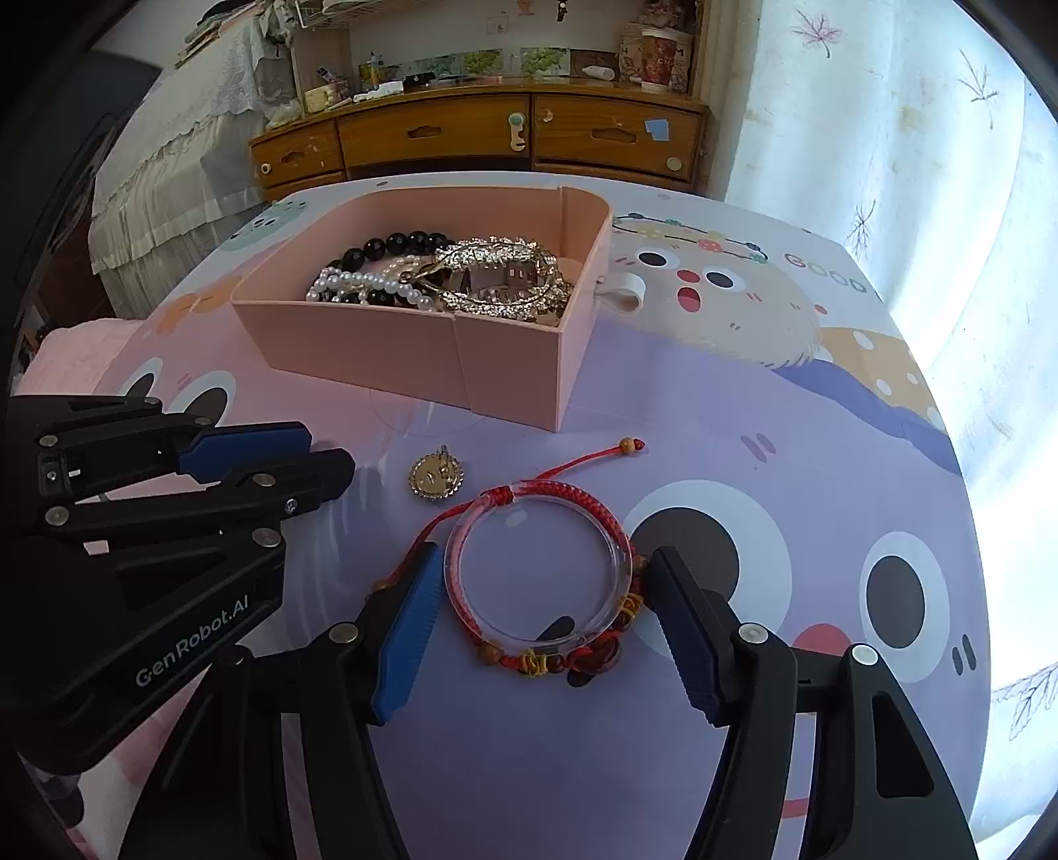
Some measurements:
In this photo, of the wooden dresser at (516, 139) and the pink box at (371, 338), the more distant one is the wooden dresser.
Edge to edge, the gold brooch at (434, 475) spans 0.8 inches.
The straight-line distance between the gold brooch at (434, 475) and the pink box at (371, 338) is 2.3 inches.
